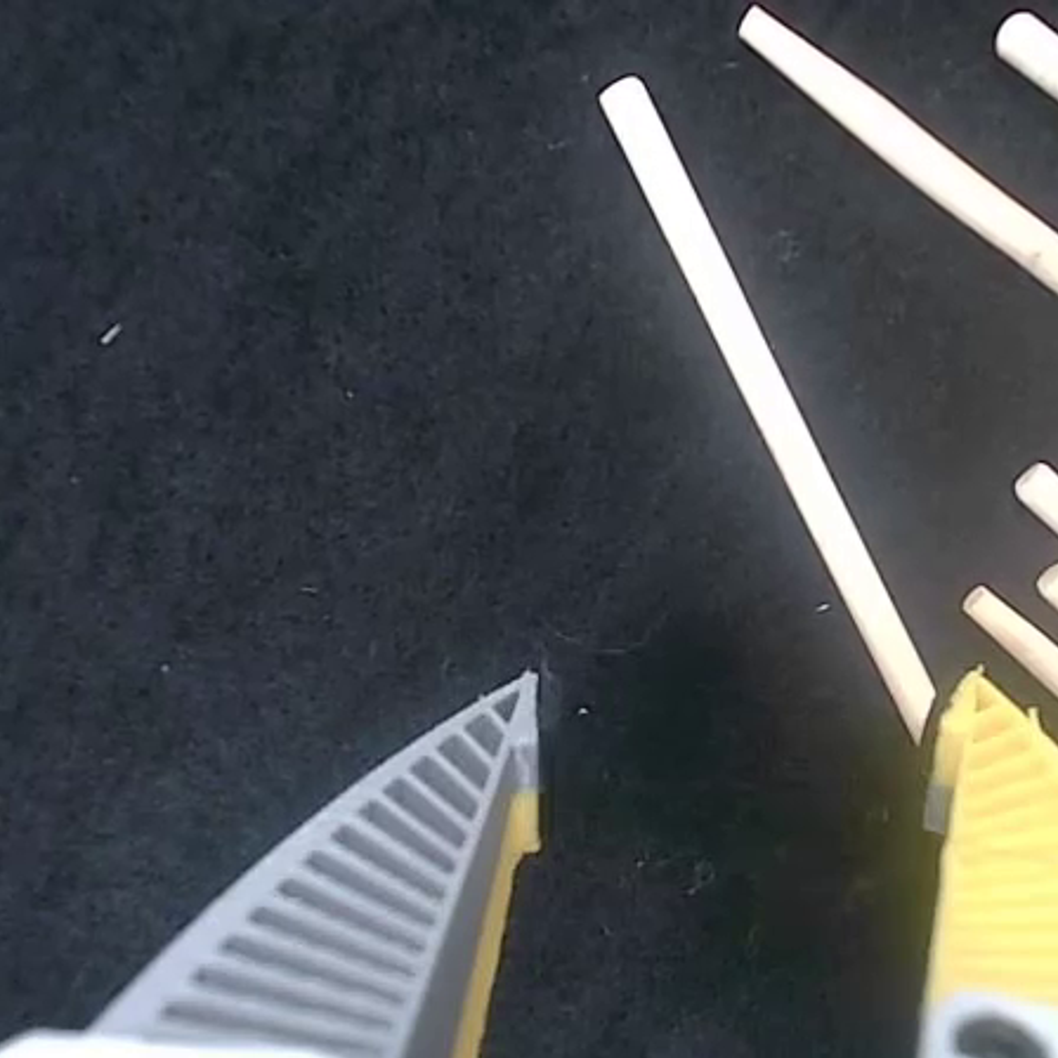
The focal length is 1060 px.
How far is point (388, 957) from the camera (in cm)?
7.5
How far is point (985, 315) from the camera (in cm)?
14.5
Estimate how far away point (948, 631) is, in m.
0.148
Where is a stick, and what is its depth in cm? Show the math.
Position in the image: (629, 107)
Endpoints: (616, 82), (925, 720)
Span in the image = √((925 − 616)² + (720 − 82)²) = 709 px
True span ≈ 9.5 cm
Depth = focal length × true span ÷ span in the image = 1060 × 9.5 ÷ 709 = 14.2 cm
